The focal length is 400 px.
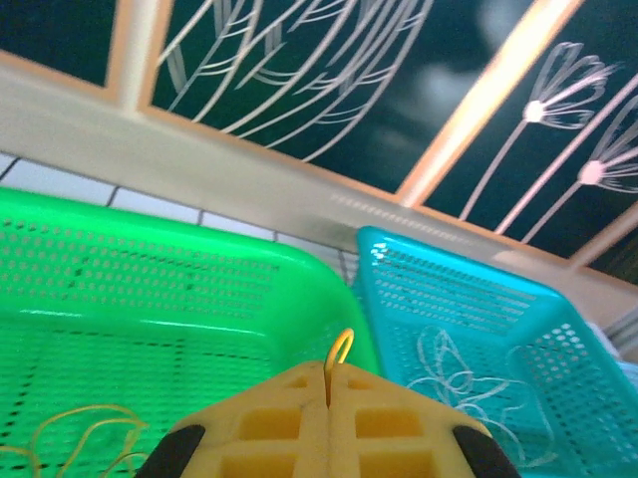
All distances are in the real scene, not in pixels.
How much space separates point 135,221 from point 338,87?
245mm

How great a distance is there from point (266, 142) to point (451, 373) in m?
0.354

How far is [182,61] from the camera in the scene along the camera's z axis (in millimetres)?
378

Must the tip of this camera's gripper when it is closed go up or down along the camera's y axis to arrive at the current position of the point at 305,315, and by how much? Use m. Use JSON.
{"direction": "down", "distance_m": 0.035}

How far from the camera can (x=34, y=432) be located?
25.0cm

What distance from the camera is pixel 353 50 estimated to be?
38.8cm

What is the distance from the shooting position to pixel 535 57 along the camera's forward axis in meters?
0.413

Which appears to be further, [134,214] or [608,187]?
[608,187]

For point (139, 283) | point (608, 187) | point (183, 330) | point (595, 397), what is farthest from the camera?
point (608, 187)

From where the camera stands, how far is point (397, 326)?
0.501 meters

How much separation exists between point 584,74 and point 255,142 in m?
0.372

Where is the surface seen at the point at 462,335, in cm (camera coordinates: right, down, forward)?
(20.1, 13.0, 54.5)

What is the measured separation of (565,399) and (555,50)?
1.355 ft

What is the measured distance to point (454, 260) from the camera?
476mm

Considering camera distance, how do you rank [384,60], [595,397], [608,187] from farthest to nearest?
[608,187] > [595,397] > [384,60]

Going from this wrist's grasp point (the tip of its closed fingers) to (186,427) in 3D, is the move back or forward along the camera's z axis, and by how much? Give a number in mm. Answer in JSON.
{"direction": "back", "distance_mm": 30}

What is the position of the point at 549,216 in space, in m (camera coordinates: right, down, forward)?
(0.340, -0.036, 0.572)

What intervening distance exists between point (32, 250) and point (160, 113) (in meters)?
0.192

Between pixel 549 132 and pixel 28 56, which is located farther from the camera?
pixel 549 132

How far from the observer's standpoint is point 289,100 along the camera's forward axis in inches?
16.35

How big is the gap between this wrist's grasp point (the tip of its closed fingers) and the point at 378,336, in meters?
0.237

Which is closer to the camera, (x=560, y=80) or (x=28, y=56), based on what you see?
(x=28, y=56)

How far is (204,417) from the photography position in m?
0.067

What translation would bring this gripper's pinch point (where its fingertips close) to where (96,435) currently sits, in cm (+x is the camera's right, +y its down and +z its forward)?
(-15.4, 10.0, 17.6)

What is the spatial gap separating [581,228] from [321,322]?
0.472 meters

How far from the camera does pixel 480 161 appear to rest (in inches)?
19.44

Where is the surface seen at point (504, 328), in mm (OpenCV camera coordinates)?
(269, 124, 561)
